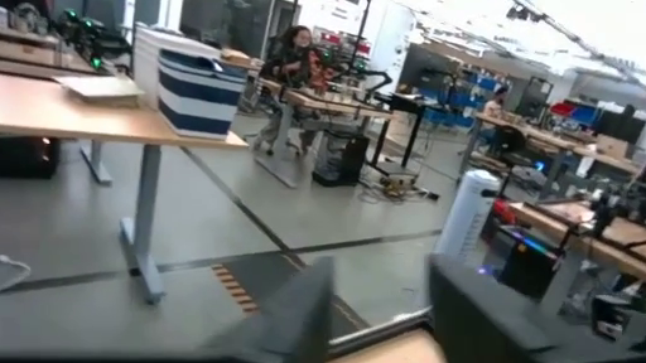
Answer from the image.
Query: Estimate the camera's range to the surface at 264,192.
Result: 3778 millimeters
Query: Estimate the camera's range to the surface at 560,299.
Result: 2194 millimeters
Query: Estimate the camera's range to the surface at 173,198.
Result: 3176 millimeters
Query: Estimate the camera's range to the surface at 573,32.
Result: 4584 millimeters
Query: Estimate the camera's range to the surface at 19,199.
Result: 2552 millimeters
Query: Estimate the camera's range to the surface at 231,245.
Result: 2735 millimeters
